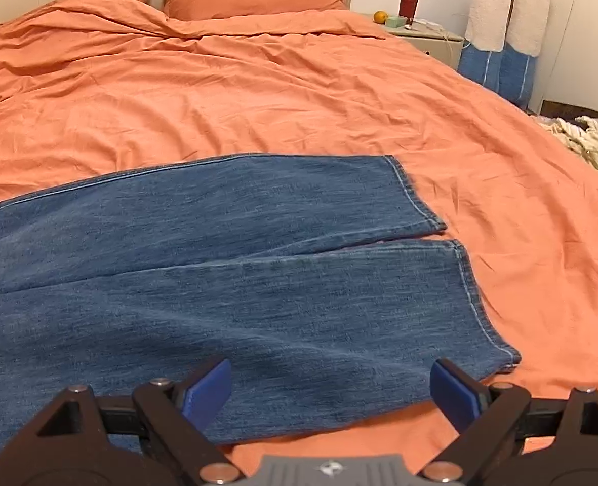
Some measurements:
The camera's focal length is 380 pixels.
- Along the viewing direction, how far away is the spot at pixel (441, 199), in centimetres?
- 45.9 cm.
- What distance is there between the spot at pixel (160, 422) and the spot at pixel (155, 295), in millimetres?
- 260 mm.
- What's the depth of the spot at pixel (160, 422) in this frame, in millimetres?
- 72 mm.
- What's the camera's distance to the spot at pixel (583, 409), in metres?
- 0.065 m.
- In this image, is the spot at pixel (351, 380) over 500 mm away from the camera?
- No.
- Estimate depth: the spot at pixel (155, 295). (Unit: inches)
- 12.3 in.
